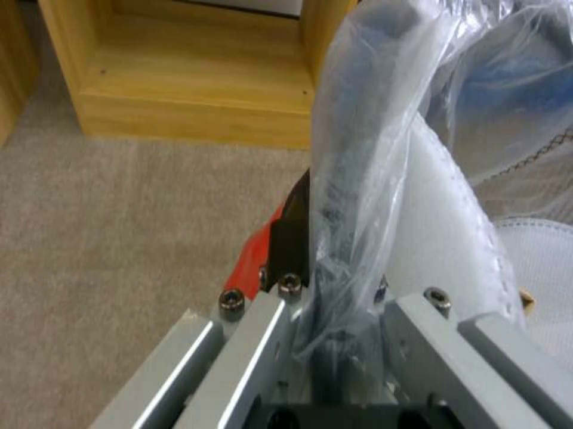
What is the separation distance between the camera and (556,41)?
0.128 metres

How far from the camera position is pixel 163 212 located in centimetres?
62.7

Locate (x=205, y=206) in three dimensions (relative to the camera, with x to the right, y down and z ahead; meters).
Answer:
(-0.176, -0.011, 0.654)

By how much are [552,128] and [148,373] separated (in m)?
0.207

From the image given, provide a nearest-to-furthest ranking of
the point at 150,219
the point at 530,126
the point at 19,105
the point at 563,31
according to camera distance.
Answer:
1. the point at 563,31
2. the point at 530,126
3. the point at 150,219
4. the point at 19,105

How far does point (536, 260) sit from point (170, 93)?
27.41 inches

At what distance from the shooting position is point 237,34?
0.859 metres

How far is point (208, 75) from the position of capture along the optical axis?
735 mm

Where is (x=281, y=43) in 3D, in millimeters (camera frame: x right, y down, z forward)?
(-7, -385, 877)

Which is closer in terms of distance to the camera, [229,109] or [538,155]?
[538,155]

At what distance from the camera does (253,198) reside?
0.691 m

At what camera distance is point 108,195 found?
62.1cm

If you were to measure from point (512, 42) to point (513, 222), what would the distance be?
3.80 inches

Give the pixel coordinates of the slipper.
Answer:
(441, 226)

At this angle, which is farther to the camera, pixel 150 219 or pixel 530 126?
pixel 150 219

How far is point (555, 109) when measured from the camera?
15.0cm

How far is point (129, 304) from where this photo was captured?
0.520 m

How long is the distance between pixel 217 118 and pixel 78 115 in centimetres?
31.1
